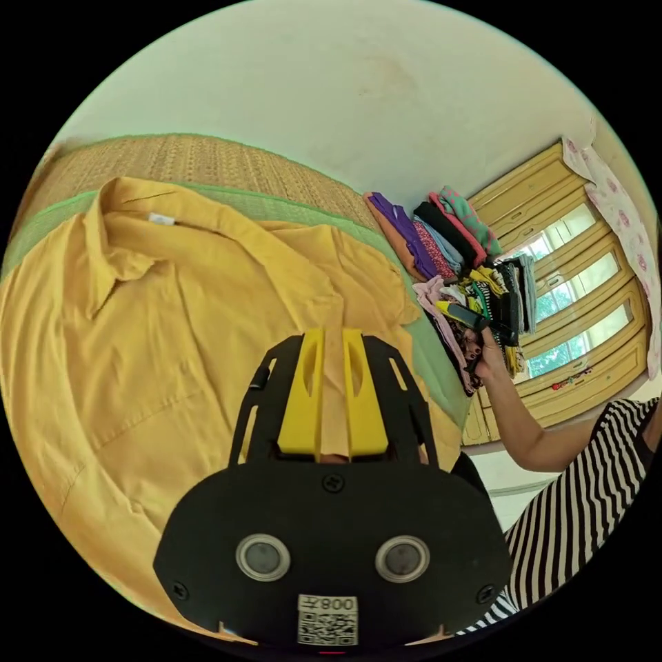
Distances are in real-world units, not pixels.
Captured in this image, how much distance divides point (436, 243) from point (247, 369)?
3.612 feet

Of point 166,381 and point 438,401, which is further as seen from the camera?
point 438,401

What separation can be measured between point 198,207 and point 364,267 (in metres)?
0.353

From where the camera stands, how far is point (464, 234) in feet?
2.599

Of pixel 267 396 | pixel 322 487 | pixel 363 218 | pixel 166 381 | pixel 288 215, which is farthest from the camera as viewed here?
pixel 363 218

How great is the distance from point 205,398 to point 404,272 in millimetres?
661

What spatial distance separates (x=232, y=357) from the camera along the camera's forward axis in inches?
6.75

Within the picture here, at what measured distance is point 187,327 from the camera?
160 mm

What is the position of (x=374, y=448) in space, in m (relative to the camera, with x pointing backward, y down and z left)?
(-0.061, 0.039, -0.014)

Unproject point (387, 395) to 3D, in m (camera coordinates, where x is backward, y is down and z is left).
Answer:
(-0.080, 0.025, -0.023)

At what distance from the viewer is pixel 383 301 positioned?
0.424 meters

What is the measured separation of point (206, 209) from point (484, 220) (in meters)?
1.625

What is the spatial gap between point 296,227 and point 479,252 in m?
0.961

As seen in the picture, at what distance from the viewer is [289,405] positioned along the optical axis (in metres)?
0.075

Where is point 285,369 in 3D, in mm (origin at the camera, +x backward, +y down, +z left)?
(-92, 15, 23)

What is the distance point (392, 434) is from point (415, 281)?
69.3 cm

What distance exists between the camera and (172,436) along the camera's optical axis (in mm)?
126

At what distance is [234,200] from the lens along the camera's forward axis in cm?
27.4

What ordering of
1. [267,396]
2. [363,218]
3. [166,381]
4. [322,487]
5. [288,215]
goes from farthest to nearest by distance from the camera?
[363,218]
[288,215]
[166,381]
[267,396]
[322,487]

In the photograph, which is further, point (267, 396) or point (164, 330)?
point (164, 330)

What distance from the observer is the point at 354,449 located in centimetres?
6.2

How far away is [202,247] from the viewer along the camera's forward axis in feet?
0.610

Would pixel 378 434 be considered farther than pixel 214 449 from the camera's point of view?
No
